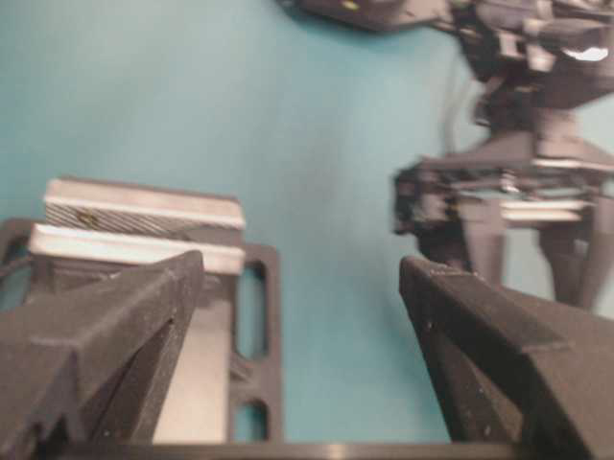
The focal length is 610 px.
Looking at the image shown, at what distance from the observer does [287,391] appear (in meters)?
0.341

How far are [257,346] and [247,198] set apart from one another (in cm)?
11.7

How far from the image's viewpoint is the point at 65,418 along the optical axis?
0.086 metres

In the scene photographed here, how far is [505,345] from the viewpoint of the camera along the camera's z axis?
0.105 m

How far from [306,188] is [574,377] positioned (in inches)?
14.44

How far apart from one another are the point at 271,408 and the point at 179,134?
22.2 cm

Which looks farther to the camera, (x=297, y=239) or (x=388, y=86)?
(x=388, y=86)

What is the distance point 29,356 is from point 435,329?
9.0cm

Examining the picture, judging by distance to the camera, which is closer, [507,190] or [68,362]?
[68,362]

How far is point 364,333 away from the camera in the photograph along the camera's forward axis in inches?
14.96

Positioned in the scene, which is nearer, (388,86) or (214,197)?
(214,197)

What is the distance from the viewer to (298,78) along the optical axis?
538 millimetres

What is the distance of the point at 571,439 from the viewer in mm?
87

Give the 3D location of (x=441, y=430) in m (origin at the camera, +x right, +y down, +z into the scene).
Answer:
(0.083, 0.117, 0.349)

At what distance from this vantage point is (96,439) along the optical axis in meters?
0.110

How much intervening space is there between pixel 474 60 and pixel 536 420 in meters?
0.288

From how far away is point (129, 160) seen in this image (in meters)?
0.423

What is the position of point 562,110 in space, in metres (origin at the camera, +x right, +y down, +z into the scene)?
(0.139, -0.061, 0.319)

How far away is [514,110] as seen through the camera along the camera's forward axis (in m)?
0.334

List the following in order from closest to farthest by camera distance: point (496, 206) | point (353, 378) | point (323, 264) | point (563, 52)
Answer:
point (563, 52) < point (496, 206) < point (353, 378) < point (323, 264)

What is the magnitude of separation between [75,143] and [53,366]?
36.2cm

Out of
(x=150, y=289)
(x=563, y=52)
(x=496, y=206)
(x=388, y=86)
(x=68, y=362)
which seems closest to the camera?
(x=68, y=362)

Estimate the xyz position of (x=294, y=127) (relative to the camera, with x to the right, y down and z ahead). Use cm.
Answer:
(-0.3, -8.0, 49.2)
